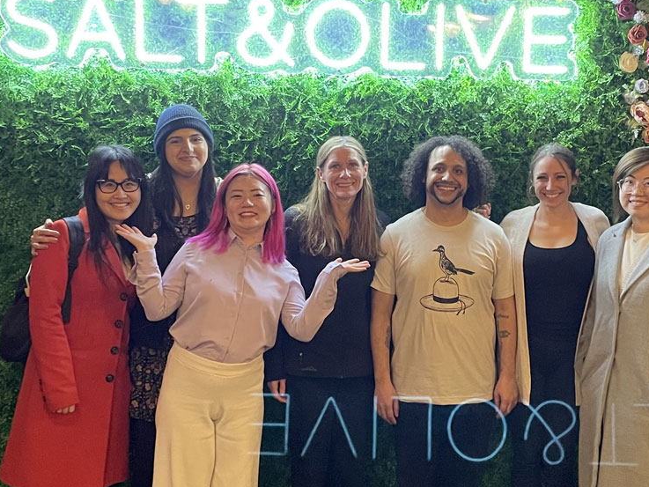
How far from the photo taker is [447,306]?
2.67 metres

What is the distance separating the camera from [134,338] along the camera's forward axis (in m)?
2.66

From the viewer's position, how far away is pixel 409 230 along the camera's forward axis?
108 inches

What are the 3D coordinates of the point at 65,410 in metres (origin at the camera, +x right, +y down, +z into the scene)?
(-0.91, 0.59, 2.47)

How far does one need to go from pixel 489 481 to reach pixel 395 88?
67.1 inches

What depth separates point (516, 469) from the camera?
2.86 m

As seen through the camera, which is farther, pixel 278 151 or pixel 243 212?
pixel 278 151

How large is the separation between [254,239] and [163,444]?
0.78m

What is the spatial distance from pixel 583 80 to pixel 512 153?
0.44m

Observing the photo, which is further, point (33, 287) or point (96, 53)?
point (96, 53)

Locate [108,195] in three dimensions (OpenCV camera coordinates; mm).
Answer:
(-766, -168, 2519)

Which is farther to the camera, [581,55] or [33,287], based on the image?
[581,55]

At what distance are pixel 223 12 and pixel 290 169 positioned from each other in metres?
0.72

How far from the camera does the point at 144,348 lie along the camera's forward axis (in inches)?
104

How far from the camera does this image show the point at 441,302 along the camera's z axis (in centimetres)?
267

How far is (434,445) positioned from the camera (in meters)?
2.72

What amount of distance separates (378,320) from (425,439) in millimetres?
482

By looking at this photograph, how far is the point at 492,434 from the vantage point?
9.83ft

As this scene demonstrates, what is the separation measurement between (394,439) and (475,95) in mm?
1485

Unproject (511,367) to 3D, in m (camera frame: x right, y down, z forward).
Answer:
(0.71, 0.48, 2.76)

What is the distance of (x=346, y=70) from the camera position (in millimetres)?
3050
